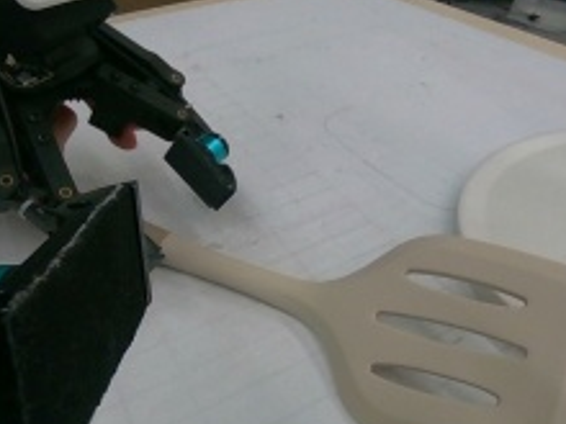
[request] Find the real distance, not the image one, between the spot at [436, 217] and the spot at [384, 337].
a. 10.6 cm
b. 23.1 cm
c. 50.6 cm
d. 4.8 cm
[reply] a. 10.6 cm
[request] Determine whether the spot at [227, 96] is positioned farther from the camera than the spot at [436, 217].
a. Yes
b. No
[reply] a. Yes
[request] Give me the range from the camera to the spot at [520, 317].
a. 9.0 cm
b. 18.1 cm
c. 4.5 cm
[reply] b. 18.1 cm
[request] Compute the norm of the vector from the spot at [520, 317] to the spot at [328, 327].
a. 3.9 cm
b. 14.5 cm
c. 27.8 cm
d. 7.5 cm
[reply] d. 7.5 cm
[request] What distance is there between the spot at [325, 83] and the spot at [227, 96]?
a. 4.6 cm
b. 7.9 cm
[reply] b. 7.9 cm
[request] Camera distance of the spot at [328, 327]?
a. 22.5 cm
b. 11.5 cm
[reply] a. 22.5 cm
